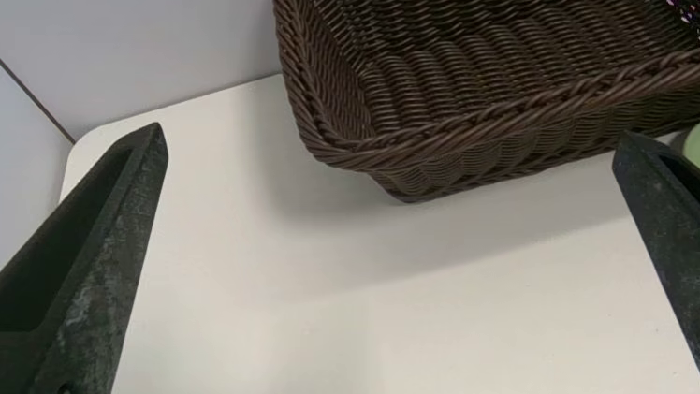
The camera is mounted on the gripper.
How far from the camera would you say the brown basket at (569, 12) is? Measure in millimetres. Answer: 440 millimetres, roughly.
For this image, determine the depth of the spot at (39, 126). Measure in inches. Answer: Looks like 19 inches.
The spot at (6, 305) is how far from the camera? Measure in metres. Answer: Close to 0.08 metres.
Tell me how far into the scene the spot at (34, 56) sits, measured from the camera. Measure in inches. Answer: Its depth is about 18 inches.
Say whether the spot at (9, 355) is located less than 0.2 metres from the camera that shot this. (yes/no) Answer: Yes
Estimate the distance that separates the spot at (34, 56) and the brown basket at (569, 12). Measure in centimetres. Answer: That's roughly 40 centimetres.
